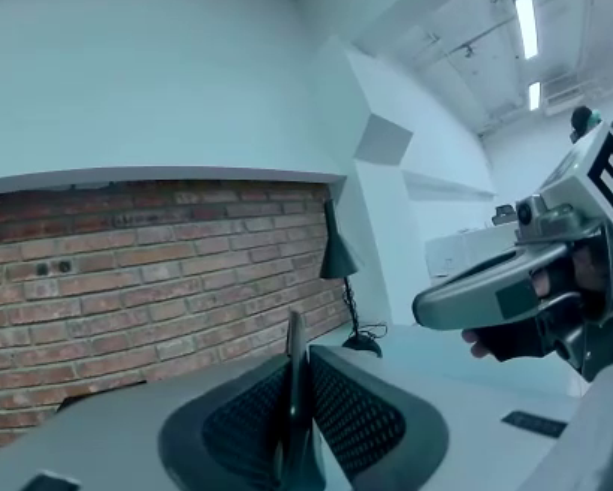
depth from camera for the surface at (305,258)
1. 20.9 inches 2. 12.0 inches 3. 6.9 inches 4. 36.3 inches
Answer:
4
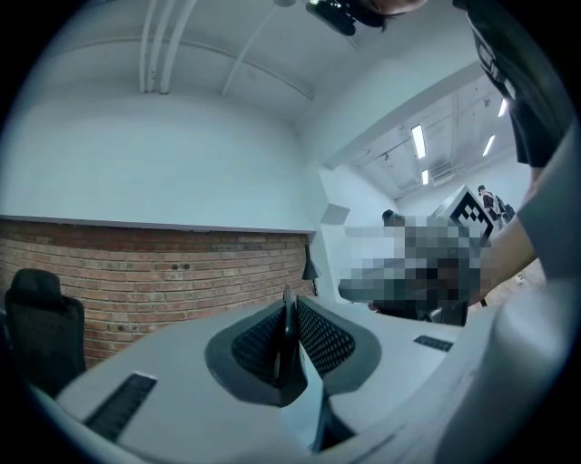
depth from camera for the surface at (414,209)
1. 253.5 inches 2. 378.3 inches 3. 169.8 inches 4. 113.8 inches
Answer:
3
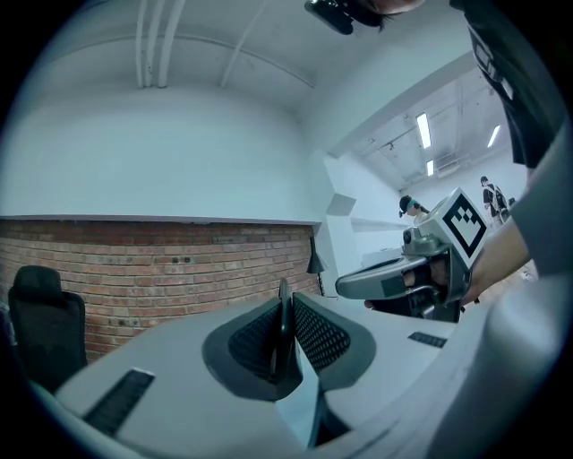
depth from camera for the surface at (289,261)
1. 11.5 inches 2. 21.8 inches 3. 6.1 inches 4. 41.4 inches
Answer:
4
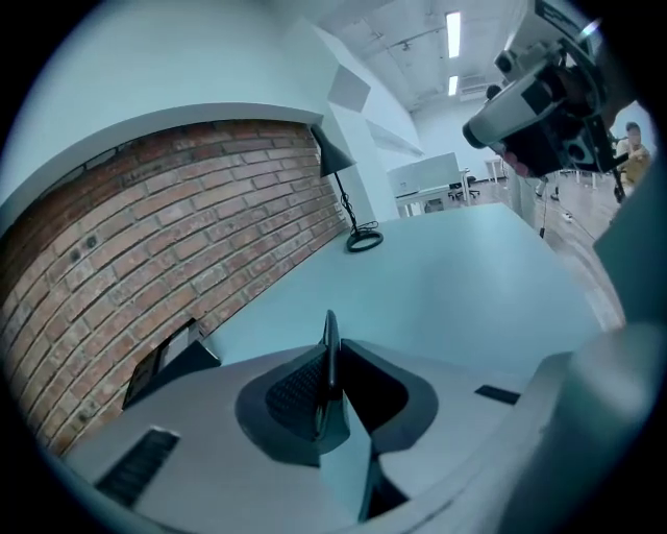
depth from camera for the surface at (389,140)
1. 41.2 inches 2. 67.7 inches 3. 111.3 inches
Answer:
2
